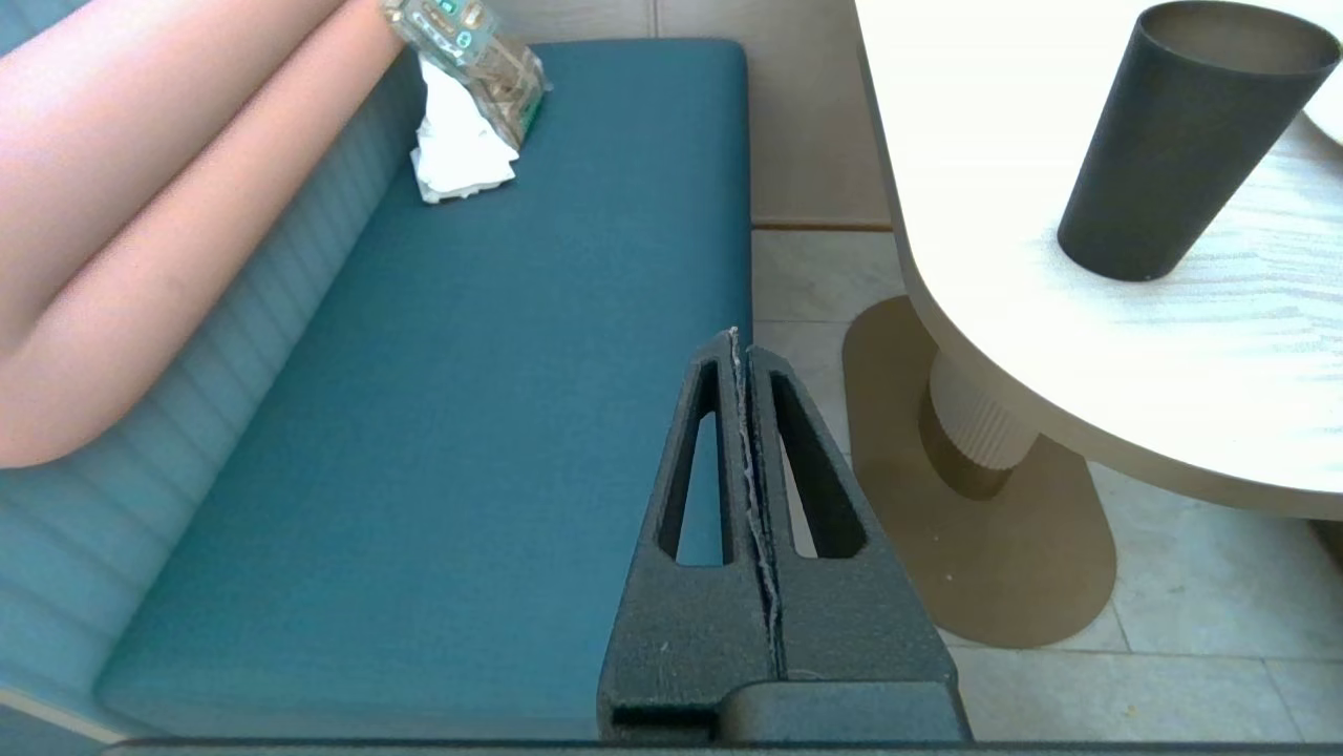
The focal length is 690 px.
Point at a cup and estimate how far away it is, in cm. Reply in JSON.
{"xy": [1187, 138], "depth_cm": 29.7}
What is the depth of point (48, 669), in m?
0.519
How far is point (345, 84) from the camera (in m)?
0.792
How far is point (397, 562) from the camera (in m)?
0.583
